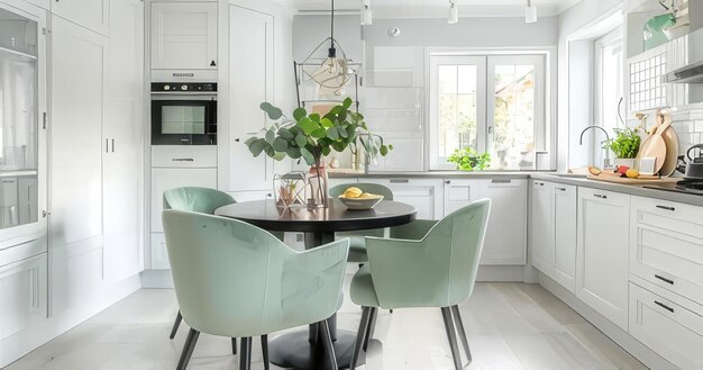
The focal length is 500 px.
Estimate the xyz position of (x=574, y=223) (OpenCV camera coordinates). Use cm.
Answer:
(146, 25, 331)

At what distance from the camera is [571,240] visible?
3365 mm

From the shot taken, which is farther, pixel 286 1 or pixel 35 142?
pixel 286 1

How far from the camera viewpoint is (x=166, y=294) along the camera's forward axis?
3.87 m

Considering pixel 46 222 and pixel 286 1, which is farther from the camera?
pixel 286 1

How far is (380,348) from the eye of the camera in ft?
8.99

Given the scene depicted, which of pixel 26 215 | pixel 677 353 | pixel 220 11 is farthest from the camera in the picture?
pixel 220 11

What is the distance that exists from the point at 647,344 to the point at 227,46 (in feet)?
11.2

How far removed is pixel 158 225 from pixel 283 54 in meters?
1.76

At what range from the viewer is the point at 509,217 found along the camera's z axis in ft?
13.9

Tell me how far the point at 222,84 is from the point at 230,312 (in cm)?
262

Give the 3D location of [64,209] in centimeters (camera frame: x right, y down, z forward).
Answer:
(-168, 14, 295)

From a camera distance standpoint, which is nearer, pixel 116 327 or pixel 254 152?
pixel 254 152

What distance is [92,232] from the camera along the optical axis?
3.25 m

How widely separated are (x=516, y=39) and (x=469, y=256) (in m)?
3.13

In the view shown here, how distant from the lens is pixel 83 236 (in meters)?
3.15

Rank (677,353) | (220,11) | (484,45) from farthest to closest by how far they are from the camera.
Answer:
(484,45) > (220,11) > (677,353)

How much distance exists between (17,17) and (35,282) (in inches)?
54.2

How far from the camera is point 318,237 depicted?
2422 mm

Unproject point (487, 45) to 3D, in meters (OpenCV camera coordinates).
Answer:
(1.26, -1.29, 4.66)

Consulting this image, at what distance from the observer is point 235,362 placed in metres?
2.53

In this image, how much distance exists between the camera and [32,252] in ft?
8.73

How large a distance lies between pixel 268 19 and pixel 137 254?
7.04 ft
